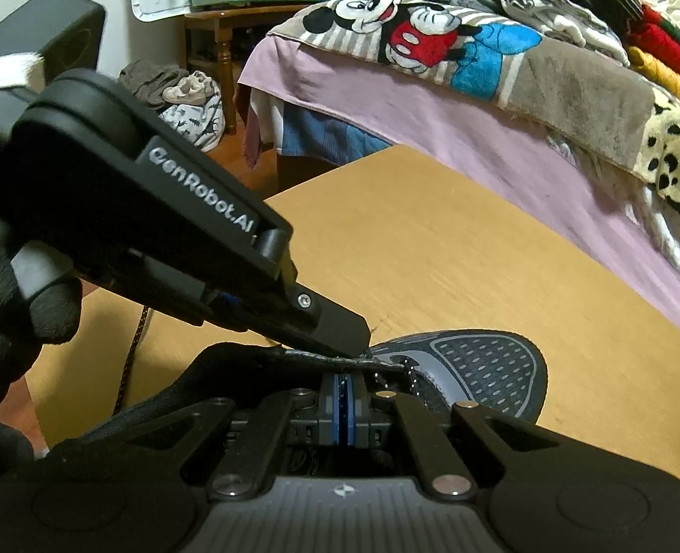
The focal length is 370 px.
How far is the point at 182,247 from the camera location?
94mm

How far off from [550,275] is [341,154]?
398mm

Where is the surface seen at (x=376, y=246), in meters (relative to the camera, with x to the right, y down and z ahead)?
(0.032, -0.027, 0.330)

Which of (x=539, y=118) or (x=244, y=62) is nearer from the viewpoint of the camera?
(x=539, y=118)

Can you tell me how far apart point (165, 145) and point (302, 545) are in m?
0.086

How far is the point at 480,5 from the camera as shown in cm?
47.1

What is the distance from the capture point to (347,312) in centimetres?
15.4

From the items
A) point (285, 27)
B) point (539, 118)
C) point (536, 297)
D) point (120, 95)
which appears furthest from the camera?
point (285, 27)

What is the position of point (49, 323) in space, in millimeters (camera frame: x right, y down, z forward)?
(-92, 14, 92)

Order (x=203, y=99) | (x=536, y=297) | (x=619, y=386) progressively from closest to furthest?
(x=619, y=386) < (x=536, y=297) < (x=203, y=99)

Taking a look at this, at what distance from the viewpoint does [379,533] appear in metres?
0.045

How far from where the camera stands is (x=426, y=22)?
16.85 inches

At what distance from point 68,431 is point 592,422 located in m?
0.375

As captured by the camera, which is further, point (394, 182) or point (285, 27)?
point (285, 27)

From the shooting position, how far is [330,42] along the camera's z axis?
20.23 inches

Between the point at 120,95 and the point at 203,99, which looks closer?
the point at 120,95

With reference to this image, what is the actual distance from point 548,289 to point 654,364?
140 mm

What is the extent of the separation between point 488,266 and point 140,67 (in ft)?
3.950

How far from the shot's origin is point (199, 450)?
0.066 meters

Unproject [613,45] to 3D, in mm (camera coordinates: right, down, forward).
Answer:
(457, -392, 409)

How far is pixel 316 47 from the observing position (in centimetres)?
52.5

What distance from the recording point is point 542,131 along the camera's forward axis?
39.6 cm

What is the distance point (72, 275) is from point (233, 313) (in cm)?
6.5
